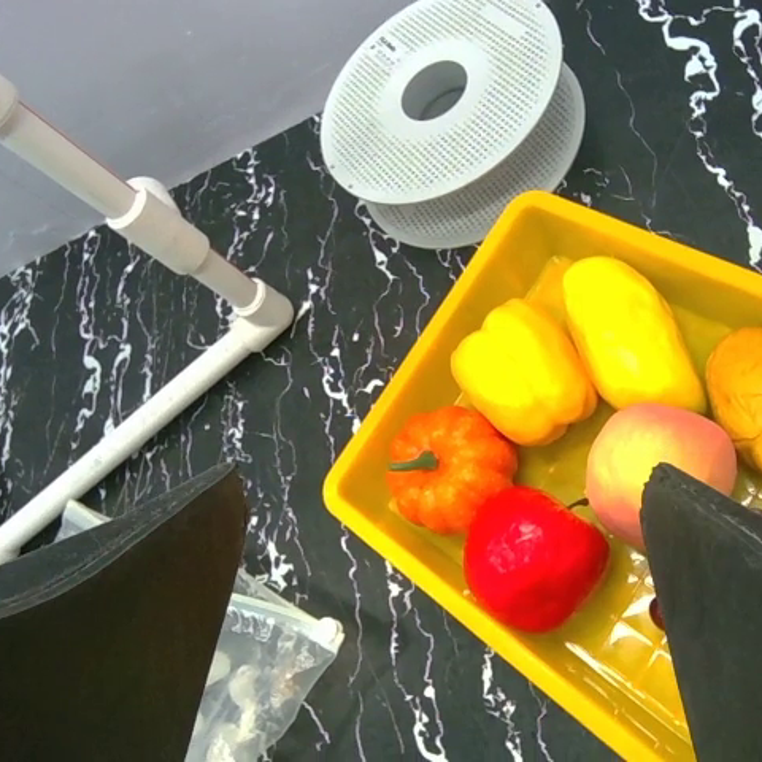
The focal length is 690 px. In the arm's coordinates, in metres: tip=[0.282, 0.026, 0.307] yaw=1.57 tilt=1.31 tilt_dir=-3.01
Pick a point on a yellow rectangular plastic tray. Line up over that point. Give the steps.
Yellow rectangular plastic tray: at (596, 662)
Going straight down, the gripper lands at: (652, 599)
Gap right in the picture: about -0.035 m
Gap up in the picture: about -0.034 m
Picture right, in the arm's axes = (cos(yaw), sin(yaw)) = (cos(1.57), sin(1.57)) = (0.001, 1.000)
Picture up, in the arm's axes = (-sin(yaw), cos(yaw)) = (-1.000, 0.001)
Move = gap right * picture right + gap up * picture up = -0.035 * (0.001, 1.000) + (-0.034) * (-1.000, 0.001) = (0.034, -0.035) m
Target = tip + move = (0.282, 0.026) + (0.034, -0.035) = (0.316, -0.009) m
Distance to move = sqrt(0.034^2 + (-0.035)^2) = 0.049 m
Lined up before the move (within 0.02 m)? 0.049 >= 0.02, so no
